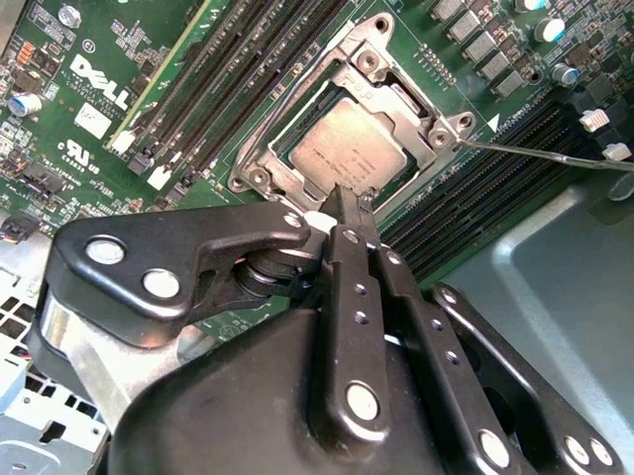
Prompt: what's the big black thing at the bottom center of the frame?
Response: a robotic hand

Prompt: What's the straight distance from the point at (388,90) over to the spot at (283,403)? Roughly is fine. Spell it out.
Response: one hundred thirty-five millimetres

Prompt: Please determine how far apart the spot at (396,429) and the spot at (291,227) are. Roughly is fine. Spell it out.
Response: fifty-nine millimetres

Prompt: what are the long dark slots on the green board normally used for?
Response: holding memory modules

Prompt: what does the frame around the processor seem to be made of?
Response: It looks like silver-colored metal.

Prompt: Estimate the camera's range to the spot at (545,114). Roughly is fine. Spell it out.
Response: one hundred sixty-nine millimetres

